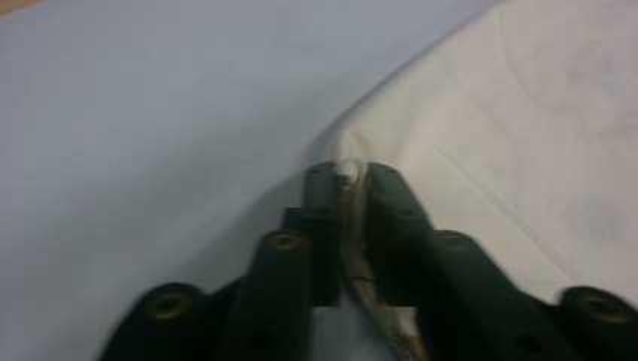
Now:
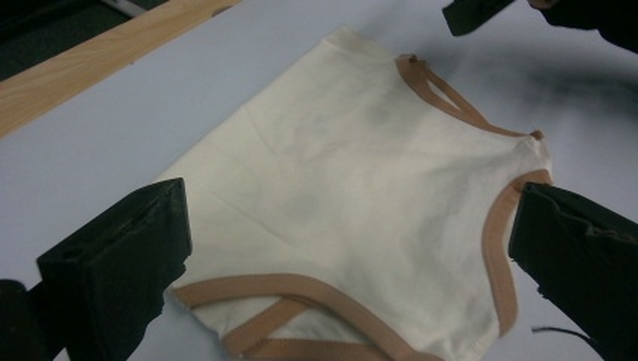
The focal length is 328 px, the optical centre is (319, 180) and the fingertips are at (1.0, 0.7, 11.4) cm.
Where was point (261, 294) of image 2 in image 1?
out of view
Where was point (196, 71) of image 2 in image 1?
out of view
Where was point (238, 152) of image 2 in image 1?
[482, 91]
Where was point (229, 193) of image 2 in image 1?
[471, 160]
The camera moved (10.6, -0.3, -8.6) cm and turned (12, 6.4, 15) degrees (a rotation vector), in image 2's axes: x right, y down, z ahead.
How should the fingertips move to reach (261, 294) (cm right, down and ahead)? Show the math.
In image 1: out of view, so can't triangulate
Estimated depth ≈ 18.1 cm
Right of the camera = (x − centre x) × depth / focal length = (261 − 319) × 18.1 / 328 = -3.2 cm
Down from the camera = (y − centre y) × depth / focal length = (294 − 180) × 18.1 / 328 = 6.3 cm
From the fingertips = (right, down, depth) − fingertips = (-3.2, 6.3, 18.1) − (1.0, 0.7, 11.4) = (-4.2, 5.6, 6.7) cm
Would the fingertips close on that exact spot? no
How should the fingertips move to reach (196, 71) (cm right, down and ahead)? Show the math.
In image 1: out of view, so can't triangulate
Estimated depth ≈ 29.7 cm
Right of the camera = (x − centre x) × depth / focal length = (196 − 319) × 29.7 / 328 = -11.1 cm
Down from the camera = (y − centre y) × depth / focal length = (71 − 180) × 29.7 / 328 = -9.9 cm
From the fingertips = (right, down, depth) − fingertips = (-11.1, -9.9, 29.7) − (1.0, 0.7, 11.4) = (-12.1, -10.6, 18.3) cm
Would the fingertips close on that exact spot? no
